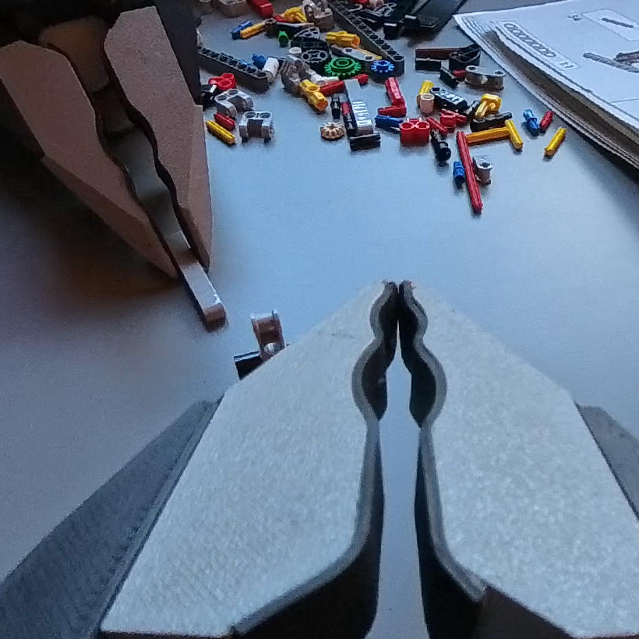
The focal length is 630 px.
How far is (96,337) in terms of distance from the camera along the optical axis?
255 millimetres

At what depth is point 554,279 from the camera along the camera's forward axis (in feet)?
0.817

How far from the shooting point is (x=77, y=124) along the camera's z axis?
257 millimetres

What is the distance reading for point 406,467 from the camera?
0.199 metres

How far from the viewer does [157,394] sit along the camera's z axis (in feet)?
0.761

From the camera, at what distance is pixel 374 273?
263 millimetres

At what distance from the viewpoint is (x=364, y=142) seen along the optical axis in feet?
1.072

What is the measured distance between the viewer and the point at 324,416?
94 mm

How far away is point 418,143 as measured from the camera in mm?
326
